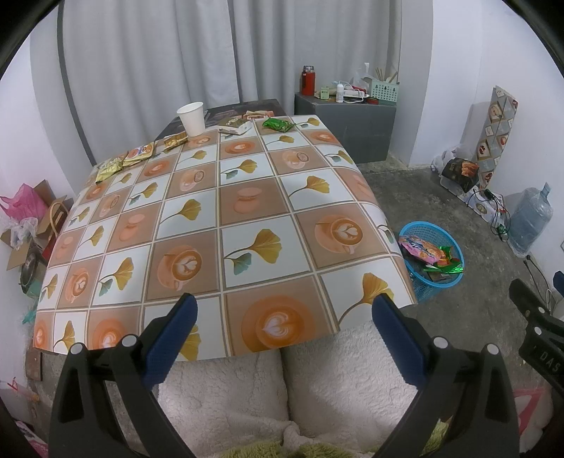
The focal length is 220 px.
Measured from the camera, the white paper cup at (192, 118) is 462 mm away.
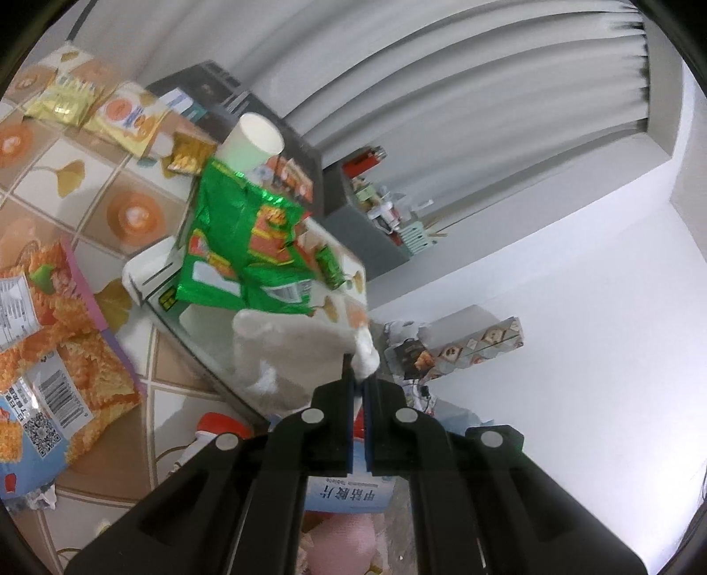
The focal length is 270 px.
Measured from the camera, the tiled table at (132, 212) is 188 mm away.
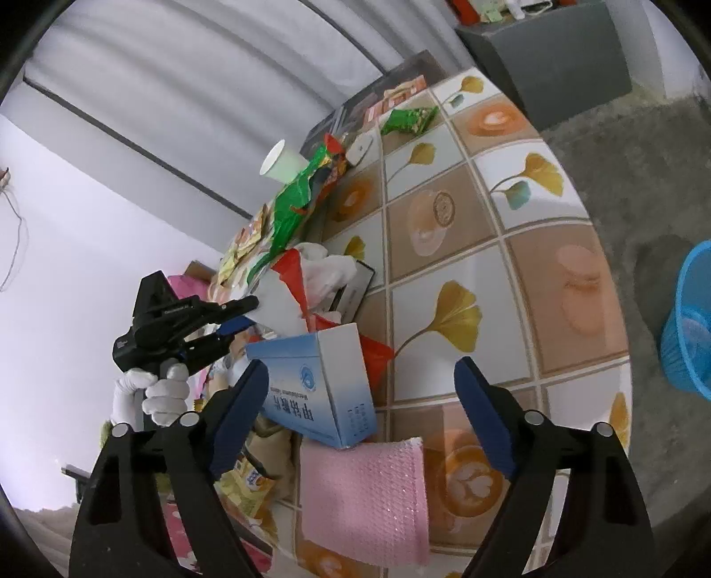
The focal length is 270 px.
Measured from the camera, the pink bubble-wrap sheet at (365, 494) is 121 mm away.
